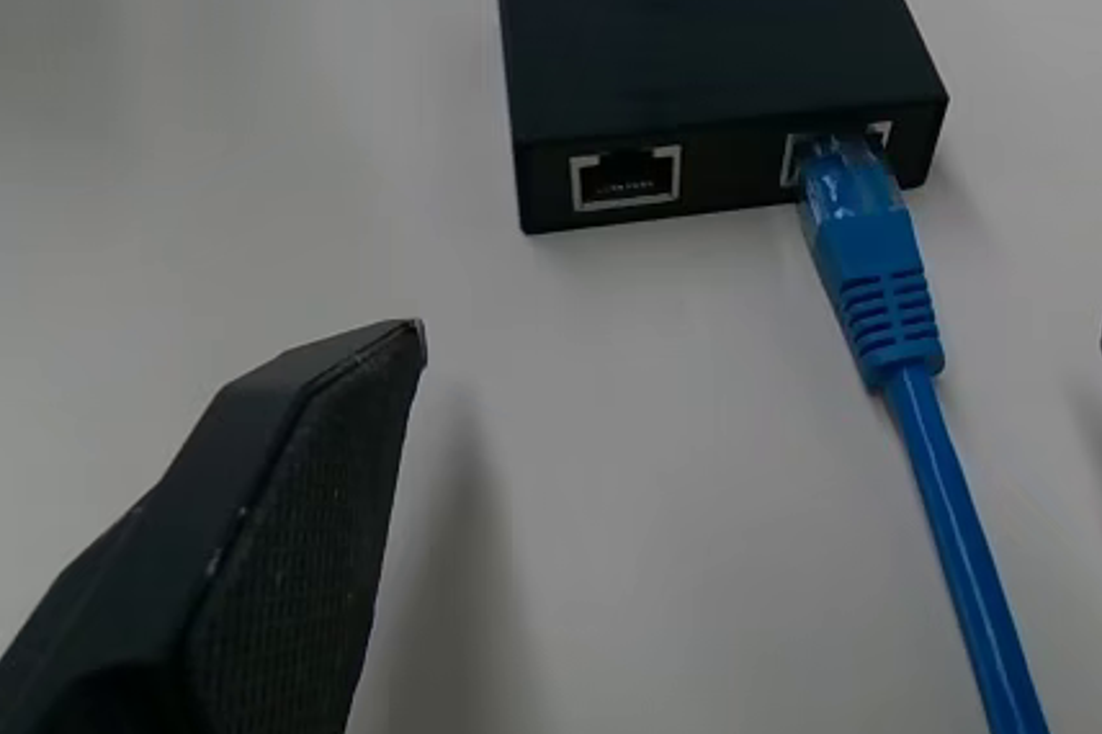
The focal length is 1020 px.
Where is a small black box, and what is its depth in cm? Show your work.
Position in the image: (686, 39)
Edge pixels: (509, 77), (921, 36)
Apparent span = √((921 − 509)² + (77 − 36)²) = 414 px
Actual span ≈ 5.4 cm
Depth = focal length × actual span / apparent span = 1020 × 5.4 / 414 = 13.3 cm
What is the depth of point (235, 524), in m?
0.062
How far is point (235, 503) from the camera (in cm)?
6.3
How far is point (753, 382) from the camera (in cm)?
12.4
